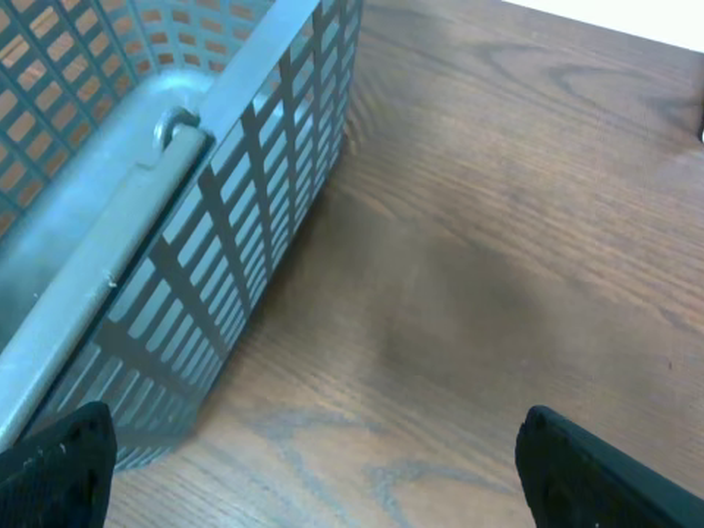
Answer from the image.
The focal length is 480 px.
**Question:** Depth ordering question: pixel (336,436) in front of pixel (140,24) relative to the camera?
**Answer:** Yep

**Question:** please estimate depth for pixel (236,144)
**Answer:** 18.2 centimetres

**Question:** quick q: pixel (492,297) farther from cam than pixel (211,330)?
**Answer:** Yep

**Question:** Taking 92 centimetres as the threshold, is pixel (248,402) beyond it from the camera?
**Answer:** Nope

**Question:** What's the distance from my viewpoint to pixel (310,486)?
**Answer:** 35.5 centimetres

